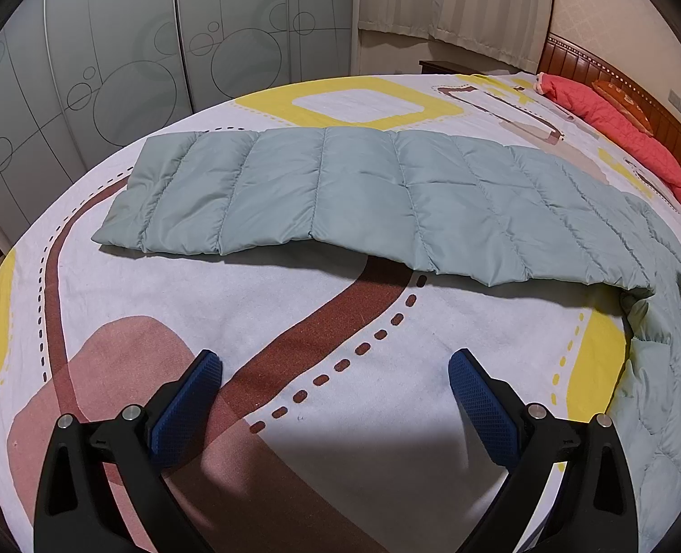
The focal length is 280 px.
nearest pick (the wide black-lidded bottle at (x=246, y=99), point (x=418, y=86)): wide black-lidded bottle not found
distance point (x=529, y=194) to point (x=261, y=57): 1.854 metres
the bedsheet at (x=291, y=309) range from camera: 0.117 metres
